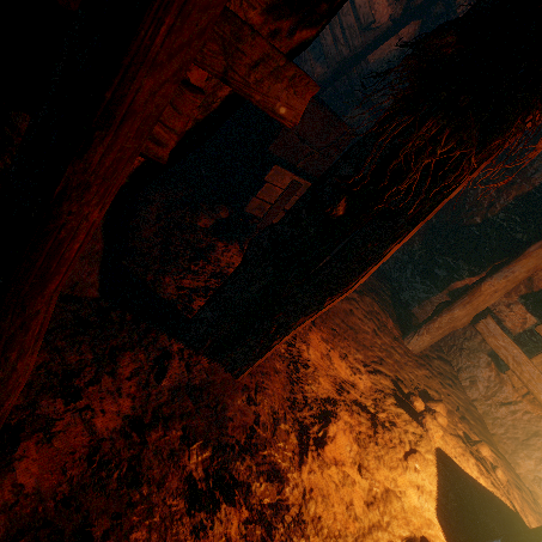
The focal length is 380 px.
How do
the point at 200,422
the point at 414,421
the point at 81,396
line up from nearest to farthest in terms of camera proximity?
the point at 81,396, the point at 200,422, the point at 414,421

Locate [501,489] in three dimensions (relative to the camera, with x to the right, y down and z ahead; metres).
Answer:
(2.50, 2.40, 4.13)

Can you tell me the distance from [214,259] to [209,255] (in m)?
0.06

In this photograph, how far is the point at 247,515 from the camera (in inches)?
82.0

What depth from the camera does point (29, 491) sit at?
140cm

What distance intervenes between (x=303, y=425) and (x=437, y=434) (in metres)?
1.70

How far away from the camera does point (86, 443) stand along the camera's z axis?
5.66 ft

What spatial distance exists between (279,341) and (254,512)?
3.37 ft

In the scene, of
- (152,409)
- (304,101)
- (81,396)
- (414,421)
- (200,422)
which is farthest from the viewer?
(414,421)

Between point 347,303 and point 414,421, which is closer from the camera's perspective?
point 414,421

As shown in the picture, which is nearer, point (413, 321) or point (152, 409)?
point (152, 409)

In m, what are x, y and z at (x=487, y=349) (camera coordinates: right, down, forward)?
(3.29, 1.25, 6.01)

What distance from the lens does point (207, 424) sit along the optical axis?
231cm

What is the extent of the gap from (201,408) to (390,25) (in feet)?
23.4

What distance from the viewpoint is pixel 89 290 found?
243 cm

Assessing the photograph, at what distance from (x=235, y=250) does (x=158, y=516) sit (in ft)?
8.59

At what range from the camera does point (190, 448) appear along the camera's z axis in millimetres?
2130

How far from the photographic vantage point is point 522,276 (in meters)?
5.16

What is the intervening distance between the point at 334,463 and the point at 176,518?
1489 millimetres

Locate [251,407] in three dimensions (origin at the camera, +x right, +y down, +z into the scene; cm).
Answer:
(-14, 96, 258)

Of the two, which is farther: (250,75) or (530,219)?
(530,219)

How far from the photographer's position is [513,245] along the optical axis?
19.0 feet

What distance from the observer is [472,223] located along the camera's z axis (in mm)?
6269
